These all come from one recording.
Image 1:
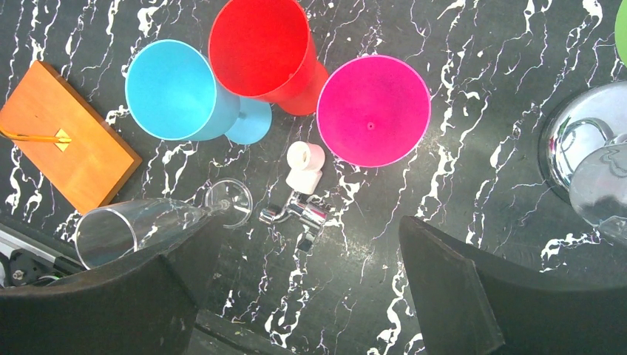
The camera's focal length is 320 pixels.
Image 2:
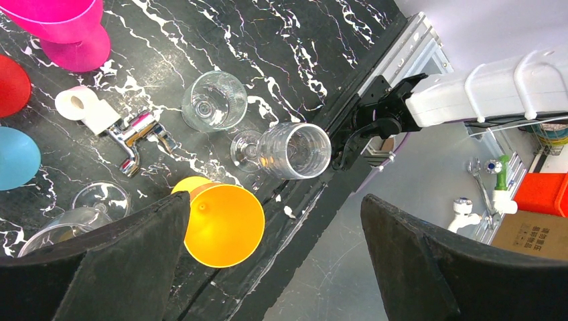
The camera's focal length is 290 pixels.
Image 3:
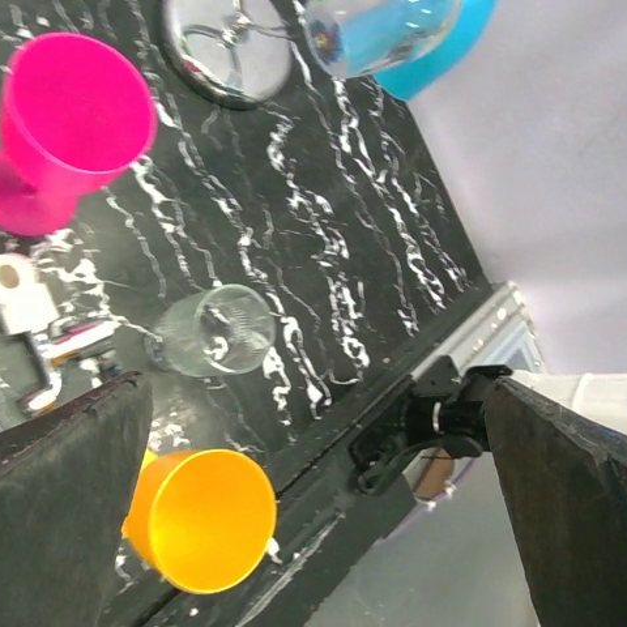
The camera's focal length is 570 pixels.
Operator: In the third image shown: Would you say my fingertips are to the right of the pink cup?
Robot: Yes.
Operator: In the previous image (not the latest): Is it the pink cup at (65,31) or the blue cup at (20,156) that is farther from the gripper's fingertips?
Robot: blue cup
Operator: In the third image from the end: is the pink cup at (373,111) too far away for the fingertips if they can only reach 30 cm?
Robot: No.
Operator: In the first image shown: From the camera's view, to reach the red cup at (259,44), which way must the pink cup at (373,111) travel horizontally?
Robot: left
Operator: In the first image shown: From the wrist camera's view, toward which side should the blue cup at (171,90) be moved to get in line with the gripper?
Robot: right
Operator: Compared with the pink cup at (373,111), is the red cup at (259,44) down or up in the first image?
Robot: up
